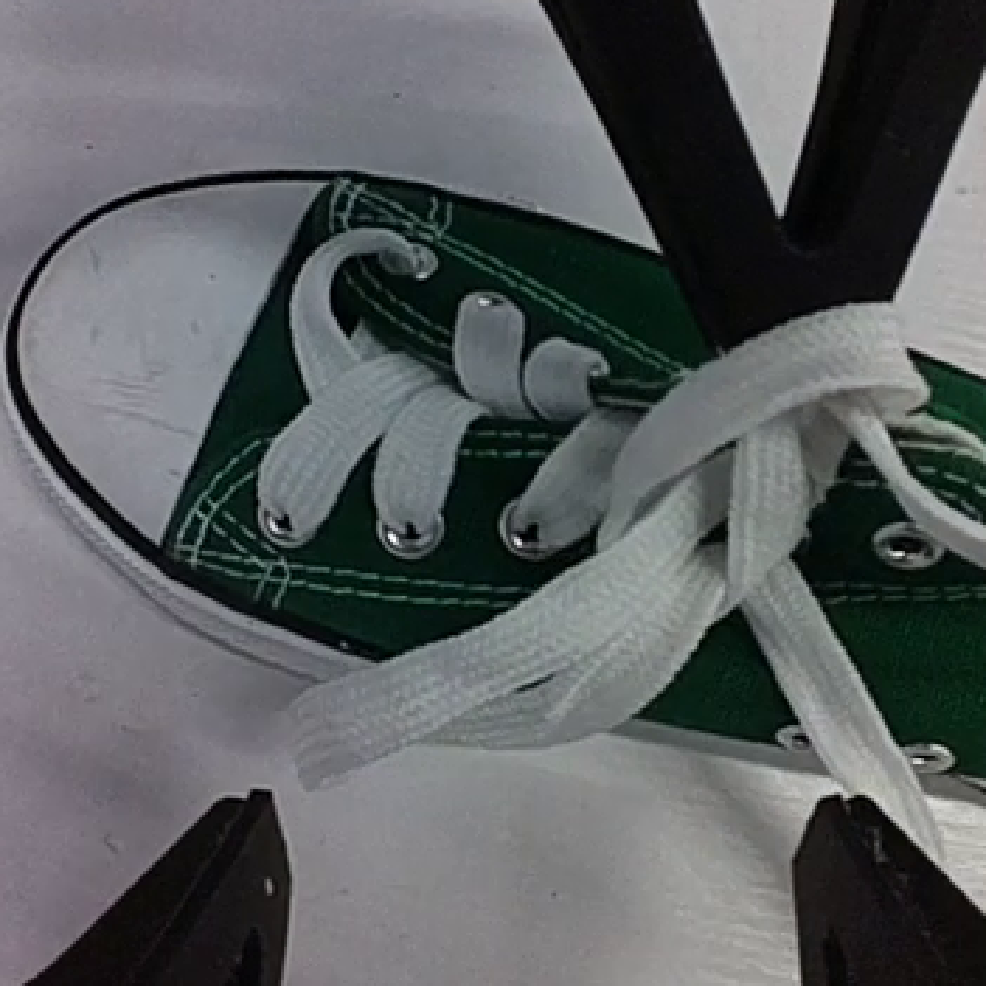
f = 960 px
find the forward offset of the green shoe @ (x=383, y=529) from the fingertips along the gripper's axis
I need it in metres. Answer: Looks like 0.05 metres.
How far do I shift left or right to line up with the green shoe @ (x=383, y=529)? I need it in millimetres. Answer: 25 millimetres left, roughly.
